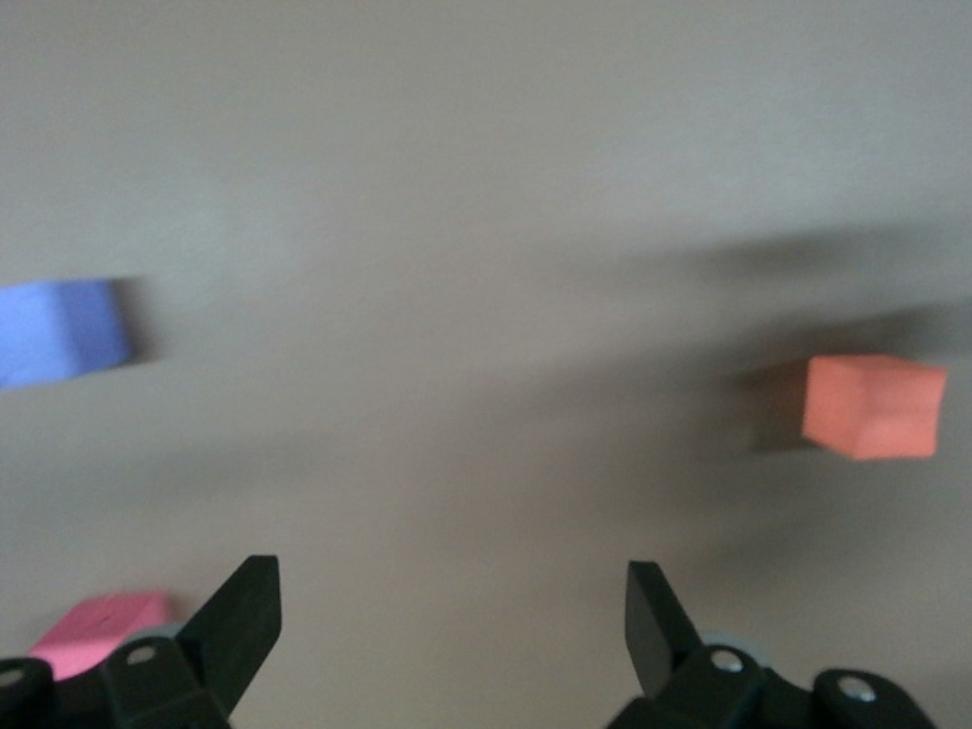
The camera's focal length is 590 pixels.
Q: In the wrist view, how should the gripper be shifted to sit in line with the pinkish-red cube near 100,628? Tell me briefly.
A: Shift it 26.7 centimeters to the left and 14.2 centimeters down.
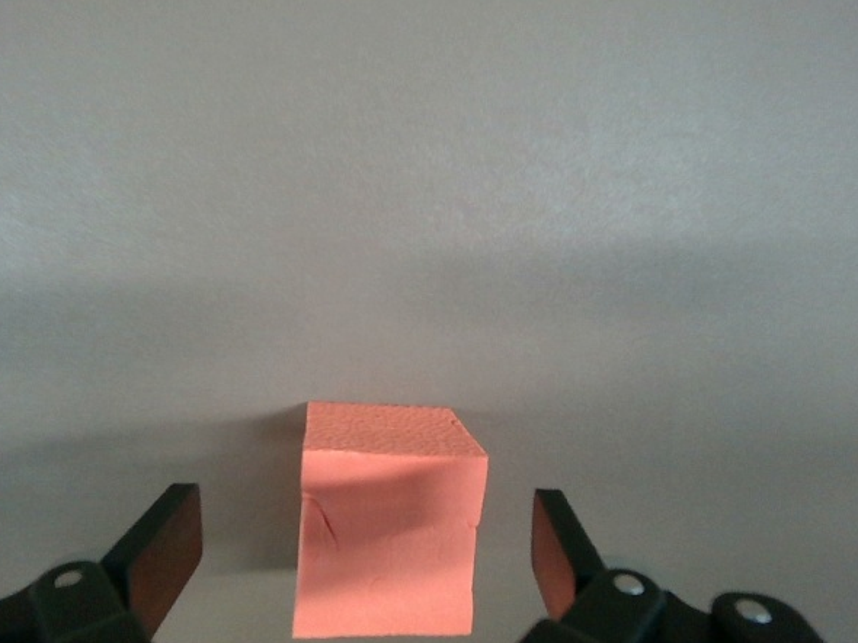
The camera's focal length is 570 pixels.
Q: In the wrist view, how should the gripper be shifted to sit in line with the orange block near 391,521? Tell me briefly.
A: Shift it 0.7 centimeters to the right and 0.4 centimeters down.
